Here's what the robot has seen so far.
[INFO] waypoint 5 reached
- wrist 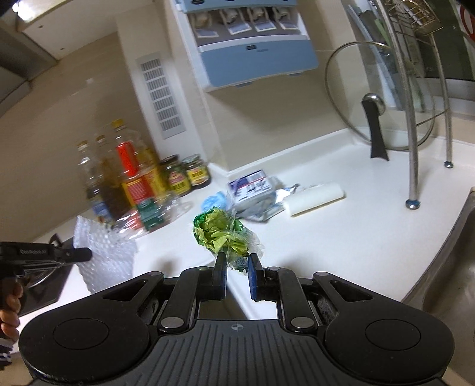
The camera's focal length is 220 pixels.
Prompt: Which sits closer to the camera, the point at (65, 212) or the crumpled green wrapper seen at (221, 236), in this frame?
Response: the crumpled green wrapper seen at (221, 236)

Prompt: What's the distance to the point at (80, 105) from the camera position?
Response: roughly 63.8 centimetres

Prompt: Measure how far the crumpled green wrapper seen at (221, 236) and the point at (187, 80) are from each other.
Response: roughly 56.1 centimetres

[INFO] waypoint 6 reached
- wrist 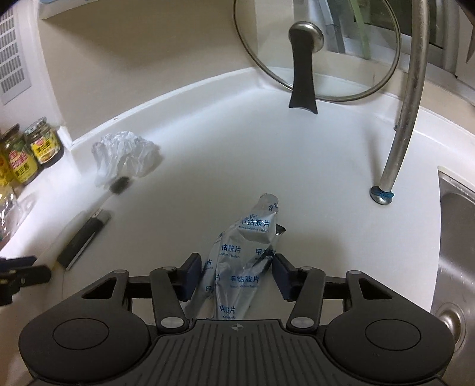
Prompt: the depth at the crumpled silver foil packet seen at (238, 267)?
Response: roughly 12.9 centimetres

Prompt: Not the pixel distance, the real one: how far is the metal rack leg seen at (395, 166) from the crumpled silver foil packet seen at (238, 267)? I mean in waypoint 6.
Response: roughly 18.2 centimetres

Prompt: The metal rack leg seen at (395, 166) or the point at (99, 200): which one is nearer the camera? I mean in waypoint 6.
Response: the metal rack leg seen at (395, 166)

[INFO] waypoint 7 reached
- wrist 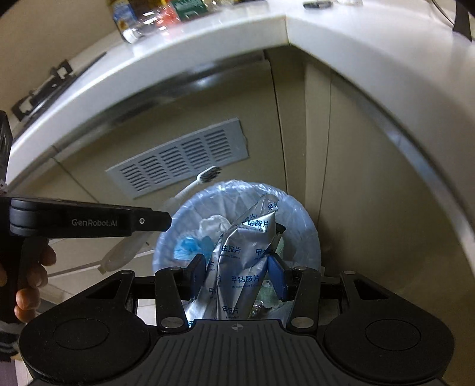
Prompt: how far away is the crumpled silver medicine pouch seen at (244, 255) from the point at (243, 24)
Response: roughly 22.8 centimetres

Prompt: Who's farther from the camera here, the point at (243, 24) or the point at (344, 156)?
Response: the point at (344, 156)

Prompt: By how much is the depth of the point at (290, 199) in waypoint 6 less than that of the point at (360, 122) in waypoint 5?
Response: 38.5 centimetres

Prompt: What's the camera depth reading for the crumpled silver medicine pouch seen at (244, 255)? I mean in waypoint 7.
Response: roughly 13.4 centimetres

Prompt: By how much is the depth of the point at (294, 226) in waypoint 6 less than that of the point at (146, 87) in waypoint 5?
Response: 41.1 centimetres

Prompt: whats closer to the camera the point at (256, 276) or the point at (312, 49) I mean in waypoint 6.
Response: the point at (256, 276)

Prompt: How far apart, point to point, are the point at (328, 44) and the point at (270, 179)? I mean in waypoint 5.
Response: roughly 52.0 centimetres

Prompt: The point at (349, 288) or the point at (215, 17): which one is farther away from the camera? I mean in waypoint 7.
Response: the point at (215, 17)

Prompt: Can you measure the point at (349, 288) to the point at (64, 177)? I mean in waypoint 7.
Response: roughly 41.8 centimetres

